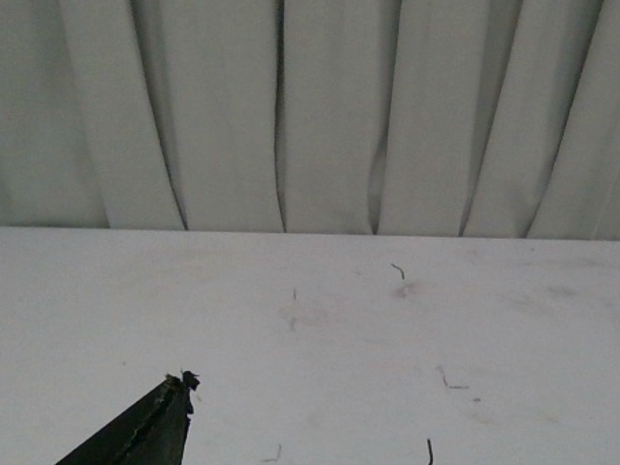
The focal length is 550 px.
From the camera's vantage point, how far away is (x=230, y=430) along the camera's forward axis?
0.414m

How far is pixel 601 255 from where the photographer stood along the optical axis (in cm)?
65.0

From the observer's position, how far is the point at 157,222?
70.4 centimetres

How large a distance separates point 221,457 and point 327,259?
297mm

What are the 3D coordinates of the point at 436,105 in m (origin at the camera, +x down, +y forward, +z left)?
(-0.136, 0.584, -0.136)

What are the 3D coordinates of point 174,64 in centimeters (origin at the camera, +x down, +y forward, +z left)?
(-17.2, 58.6, 13.9)

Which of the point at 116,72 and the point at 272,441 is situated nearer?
the point at 272,441

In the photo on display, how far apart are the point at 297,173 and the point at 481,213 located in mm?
233

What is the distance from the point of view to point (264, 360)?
0.487m

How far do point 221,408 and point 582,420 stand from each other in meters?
0.292

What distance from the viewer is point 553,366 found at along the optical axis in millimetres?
472

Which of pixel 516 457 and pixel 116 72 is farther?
pixel 116 72

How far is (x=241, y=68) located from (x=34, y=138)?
0.832 ft

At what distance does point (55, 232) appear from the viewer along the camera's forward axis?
2.320 ft

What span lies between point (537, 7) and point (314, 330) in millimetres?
382

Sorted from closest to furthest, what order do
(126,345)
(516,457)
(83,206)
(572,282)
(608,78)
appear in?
(516,457) → (126,345) → (608,78) → (572,282) → (83,206)

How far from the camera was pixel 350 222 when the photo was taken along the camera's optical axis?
0.686m

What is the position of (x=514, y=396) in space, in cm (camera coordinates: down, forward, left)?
(13.9, 44.0, -17.3)

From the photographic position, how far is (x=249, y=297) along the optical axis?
575mm

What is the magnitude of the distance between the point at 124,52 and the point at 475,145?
38.6 cm

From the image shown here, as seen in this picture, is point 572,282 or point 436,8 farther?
point 572,282

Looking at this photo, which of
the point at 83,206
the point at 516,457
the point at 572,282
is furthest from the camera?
the point at 83,206

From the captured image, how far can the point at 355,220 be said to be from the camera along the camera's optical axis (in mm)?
684
